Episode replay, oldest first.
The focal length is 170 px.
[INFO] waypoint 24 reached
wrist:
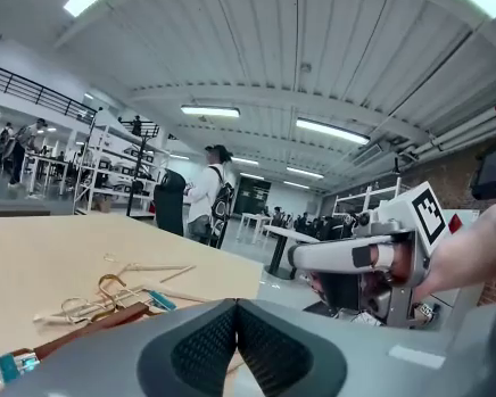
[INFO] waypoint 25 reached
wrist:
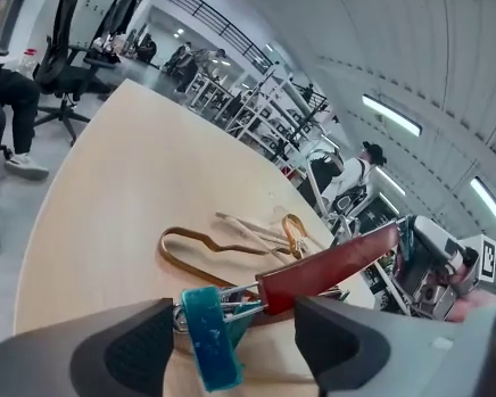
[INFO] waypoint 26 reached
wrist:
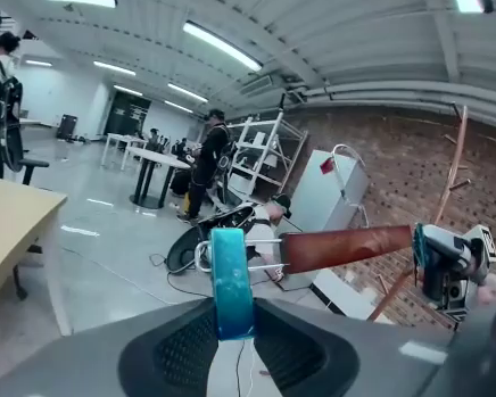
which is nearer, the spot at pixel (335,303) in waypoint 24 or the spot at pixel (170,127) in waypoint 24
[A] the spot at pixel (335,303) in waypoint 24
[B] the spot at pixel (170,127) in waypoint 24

A

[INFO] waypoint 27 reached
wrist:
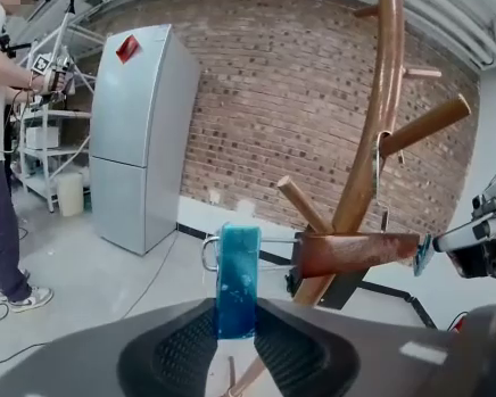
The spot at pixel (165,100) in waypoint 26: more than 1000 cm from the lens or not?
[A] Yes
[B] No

B

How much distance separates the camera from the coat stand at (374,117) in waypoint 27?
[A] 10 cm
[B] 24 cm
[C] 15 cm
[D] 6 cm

C

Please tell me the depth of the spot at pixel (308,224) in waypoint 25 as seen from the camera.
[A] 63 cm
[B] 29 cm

A

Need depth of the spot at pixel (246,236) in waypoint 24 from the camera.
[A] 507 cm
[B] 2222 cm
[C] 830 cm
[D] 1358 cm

A

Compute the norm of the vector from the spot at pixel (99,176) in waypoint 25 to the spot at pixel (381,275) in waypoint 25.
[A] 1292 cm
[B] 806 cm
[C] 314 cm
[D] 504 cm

C

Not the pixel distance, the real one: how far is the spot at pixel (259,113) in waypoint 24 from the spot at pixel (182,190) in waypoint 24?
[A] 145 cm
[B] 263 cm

B

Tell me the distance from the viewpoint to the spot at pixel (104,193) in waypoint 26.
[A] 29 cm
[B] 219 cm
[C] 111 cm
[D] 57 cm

B

